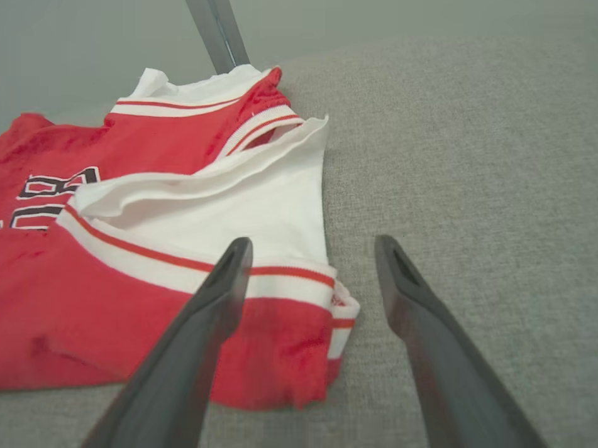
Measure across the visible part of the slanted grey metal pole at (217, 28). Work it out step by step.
Real size: about 7.3 cm
Endpoints: (200, 36), (235, 21)
Apparent size = sqrt((235 - 200)^2 + (36 - 21)^2) = 38 px
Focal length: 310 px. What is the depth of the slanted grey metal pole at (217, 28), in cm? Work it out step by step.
Distance = focal length * real size / apparent size = 310 * 7.3 / 38 = 59.6 cm
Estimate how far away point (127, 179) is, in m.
0.16
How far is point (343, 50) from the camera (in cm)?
31.6
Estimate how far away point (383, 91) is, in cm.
22.9
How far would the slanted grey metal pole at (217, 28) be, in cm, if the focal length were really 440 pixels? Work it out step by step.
Distance = focal length * real size / apparent size = 440 * 7.3 / 38 = 84.5 cm
